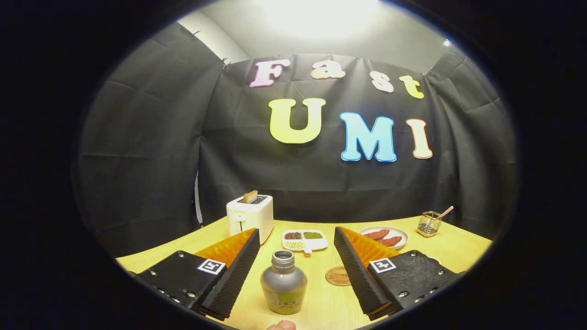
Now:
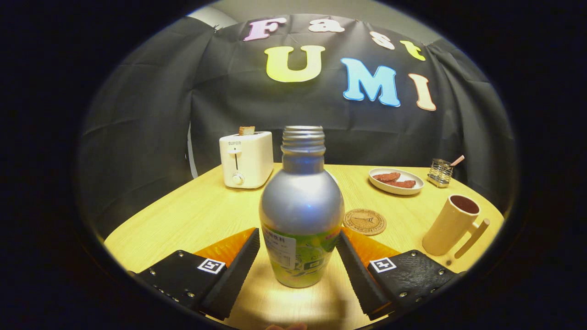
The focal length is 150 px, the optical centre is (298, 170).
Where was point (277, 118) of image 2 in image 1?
[279, 179]
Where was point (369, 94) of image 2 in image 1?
[366, 152]
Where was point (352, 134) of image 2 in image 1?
[348, 193]
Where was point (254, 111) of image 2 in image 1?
[258, 170]
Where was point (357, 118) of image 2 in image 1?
[354, 179]
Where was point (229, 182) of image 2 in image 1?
hidden
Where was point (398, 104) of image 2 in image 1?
[394, 159]
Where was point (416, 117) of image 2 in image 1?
[411, 168]
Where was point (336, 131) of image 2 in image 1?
[333, 193]
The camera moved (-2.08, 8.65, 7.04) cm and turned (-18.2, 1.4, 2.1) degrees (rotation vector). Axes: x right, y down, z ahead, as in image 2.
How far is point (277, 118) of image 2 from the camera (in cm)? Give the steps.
Same point in image 1: (279, 179)
Lens distortion: too large to triangulate
Depth ≈ 63.0 cm
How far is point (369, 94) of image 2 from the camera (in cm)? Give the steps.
Same point in image 1: (366, 152)
Lens distortion: too large to triangulate
Depth ≈ 58.7 cm
